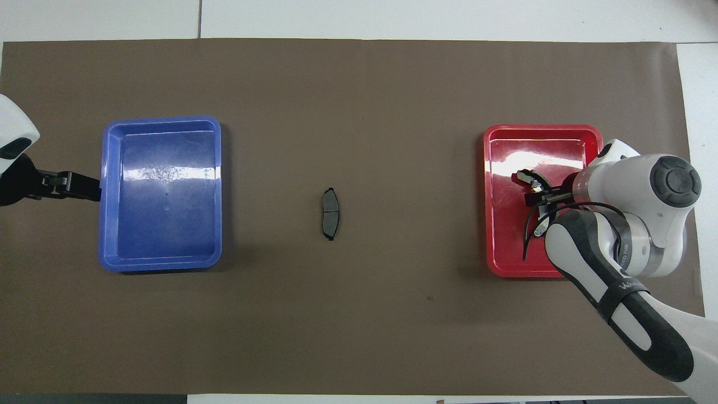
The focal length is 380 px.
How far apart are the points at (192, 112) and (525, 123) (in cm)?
75.9
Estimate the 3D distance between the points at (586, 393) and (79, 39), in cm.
139.7
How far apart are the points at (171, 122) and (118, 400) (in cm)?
134.8
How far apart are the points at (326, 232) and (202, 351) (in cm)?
36.3
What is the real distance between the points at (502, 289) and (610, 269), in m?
0.368
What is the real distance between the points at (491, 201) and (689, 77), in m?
0.557
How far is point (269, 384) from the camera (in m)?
0.813
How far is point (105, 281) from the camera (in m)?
0.838
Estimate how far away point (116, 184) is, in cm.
84.6
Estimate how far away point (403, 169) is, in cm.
87.0
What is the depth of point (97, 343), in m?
0.817
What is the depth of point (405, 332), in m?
0.826
